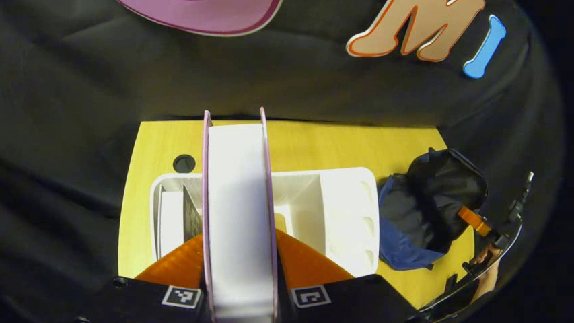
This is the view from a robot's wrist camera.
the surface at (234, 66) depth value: 31 cm
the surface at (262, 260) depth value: 10 cm
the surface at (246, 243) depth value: 10 cm
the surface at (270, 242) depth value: 10 cm
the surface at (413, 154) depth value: 69 cm
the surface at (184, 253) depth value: 10 cm
